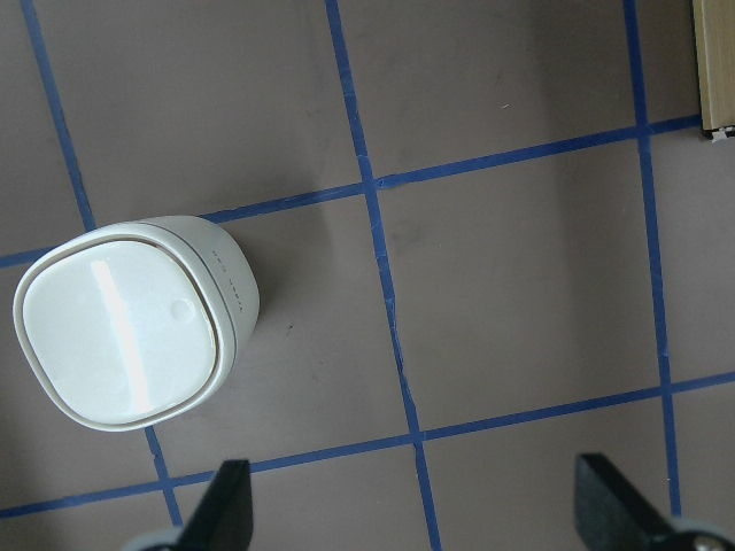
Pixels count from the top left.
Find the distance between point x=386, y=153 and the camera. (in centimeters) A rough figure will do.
45 centimeters
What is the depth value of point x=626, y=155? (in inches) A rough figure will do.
18 inches
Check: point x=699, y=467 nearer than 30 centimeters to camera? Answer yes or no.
no
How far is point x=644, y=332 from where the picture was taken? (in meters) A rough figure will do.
0.49 meters
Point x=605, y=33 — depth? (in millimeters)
437 millimeters
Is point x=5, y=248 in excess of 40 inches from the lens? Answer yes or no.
no
